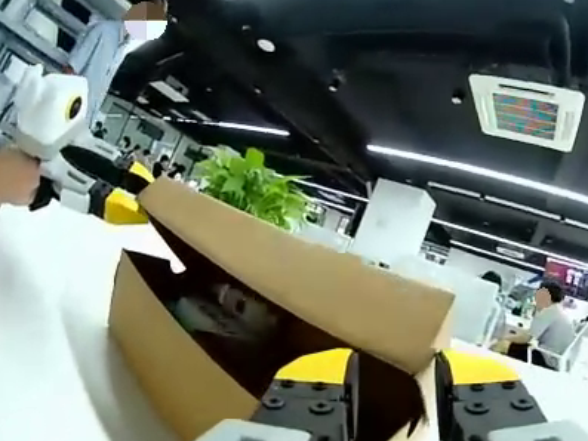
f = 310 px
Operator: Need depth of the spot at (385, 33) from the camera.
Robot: 2.342 meters
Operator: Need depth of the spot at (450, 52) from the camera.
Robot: 2.161 meters
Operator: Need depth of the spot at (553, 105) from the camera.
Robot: 1.619 meters
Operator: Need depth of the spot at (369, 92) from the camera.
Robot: 3.348 meters
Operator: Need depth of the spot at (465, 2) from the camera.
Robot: 1.627 meters
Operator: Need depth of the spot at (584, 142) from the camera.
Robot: 2.035 meters
